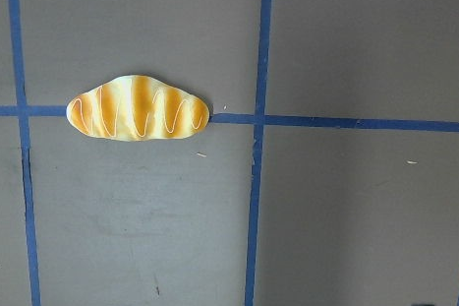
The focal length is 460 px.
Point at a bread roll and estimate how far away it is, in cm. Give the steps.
Location: (133, 107)
Edges: (67, 107), (207, 107)
Apparent span = 207 - 67 = 140 px
Real span ≈ 13.3 cm
Distance = focal length * real span / apparent span = 460 * 13.3 / 140 = 43.7 cm
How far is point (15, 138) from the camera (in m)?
0.468
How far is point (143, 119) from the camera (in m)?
0.430
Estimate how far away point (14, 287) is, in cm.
51.4
